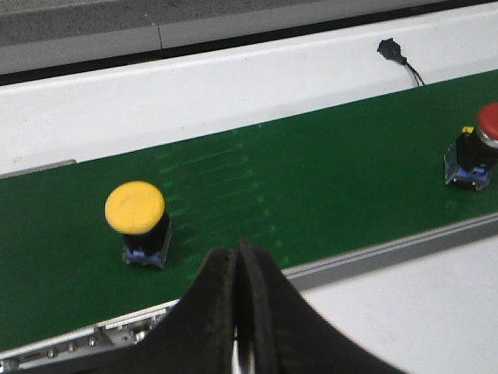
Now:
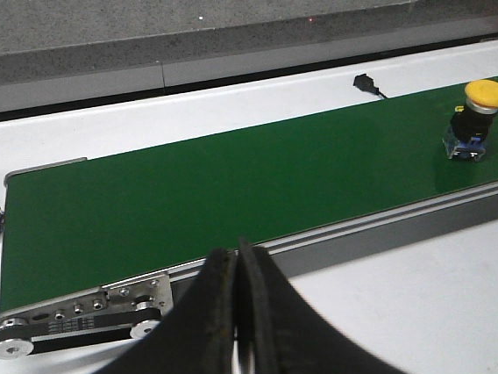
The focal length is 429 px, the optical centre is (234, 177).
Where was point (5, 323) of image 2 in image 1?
out of view
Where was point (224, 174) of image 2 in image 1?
[229, 183]
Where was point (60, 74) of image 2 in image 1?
[40, 38]
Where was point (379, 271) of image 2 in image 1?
[393, 287]
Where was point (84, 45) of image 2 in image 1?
[66, 6]
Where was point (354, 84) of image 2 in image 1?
[378, 50]
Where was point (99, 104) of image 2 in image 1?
[85, 69]
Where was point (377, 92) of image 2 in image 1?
[404, 62]
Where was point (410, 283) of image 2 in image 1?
[425, 301]
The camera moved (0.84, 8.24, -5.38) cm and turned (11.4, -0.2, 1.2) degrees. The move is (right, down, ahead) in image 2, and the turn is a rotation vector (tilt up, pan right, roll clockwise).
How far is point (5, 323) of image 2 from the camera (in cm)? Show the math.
Same point in image 1: out of view, so can't triangulate
Depth ≈ 31.5 cm
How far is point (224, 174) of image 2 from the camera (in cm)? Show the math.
Same point in image 1: (229, 183)
Lens distortion: small
Corrected for the turn = (229, 183) rotated by (-11.4, 0.2, -1.2) degrees = (231, 270)
Disparity in y = 270 − 174 = 96 px
Pixels from centre = 270 − 177 = 93 px
Depth = (focal length × move down − pixels from centre × move ahead) ÷ disparity = (429 × 8.24 − 93 × (-5.38)) ÷ 96 = (3534.96 − (-500.34)) ÷ 96 = 4035.3 ÷ 96 = 42.0 cm
